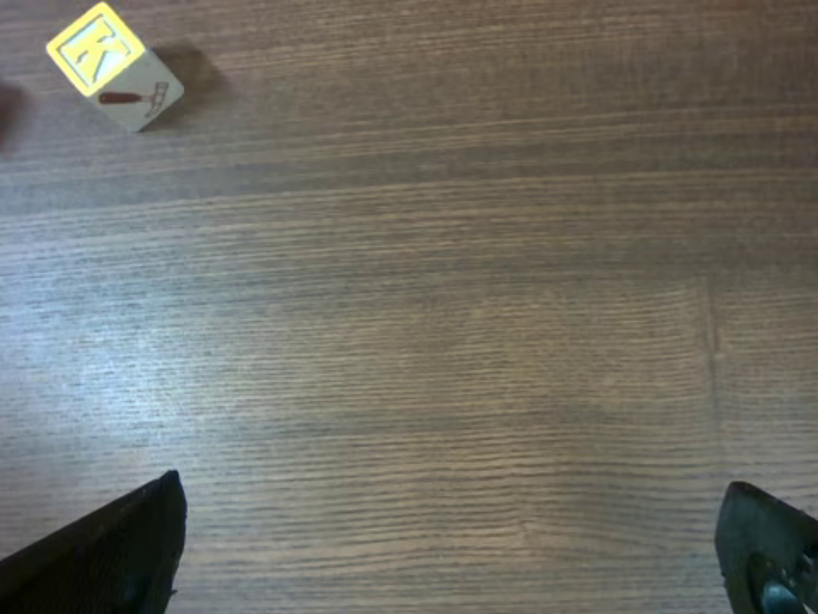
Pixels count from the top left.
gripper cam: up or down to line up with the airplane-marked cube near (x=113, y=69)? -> Up
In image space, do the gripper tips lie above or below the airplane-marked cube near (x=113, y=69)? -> Below
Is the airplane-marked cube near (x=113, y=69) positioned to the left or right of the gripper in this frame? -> Left
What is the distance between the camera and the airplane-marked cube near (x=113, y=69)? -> 20.9 centimeters
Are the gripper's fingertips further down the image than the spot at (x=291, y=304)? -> Yes
